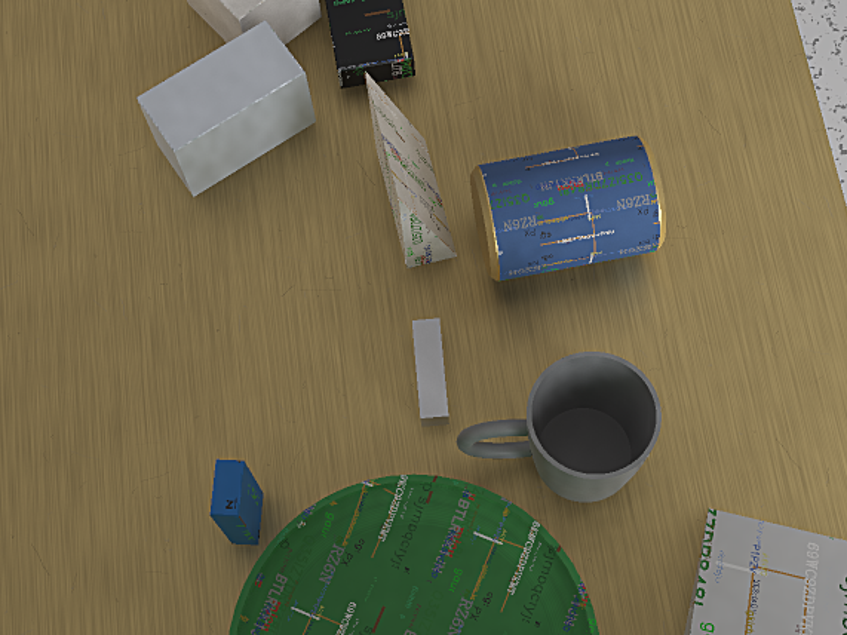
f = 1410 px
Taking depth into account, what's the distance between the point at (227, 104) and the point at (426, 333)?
0.193 meters
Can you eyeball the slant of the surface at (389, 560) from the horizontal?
0 deg
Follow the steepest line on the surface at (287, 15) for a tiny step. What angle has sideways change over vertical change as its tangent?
0 deg
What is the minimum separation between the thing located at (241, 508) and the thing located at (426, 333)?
0.107 meters
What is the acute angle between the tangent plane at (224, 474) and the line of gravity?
90 deg
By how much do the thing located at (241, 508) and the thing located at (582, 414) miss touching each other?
0.122 meters
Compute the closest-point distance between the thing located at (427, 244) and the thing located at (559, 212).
0.017 meters
